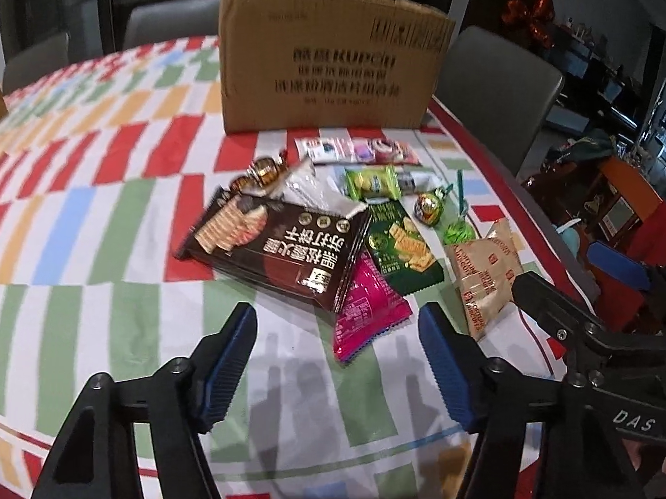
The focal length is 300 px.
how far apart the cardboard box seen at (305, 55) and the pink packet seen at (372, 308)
8.9 in

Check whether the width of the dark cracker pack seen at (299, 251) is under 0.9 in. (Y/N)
N

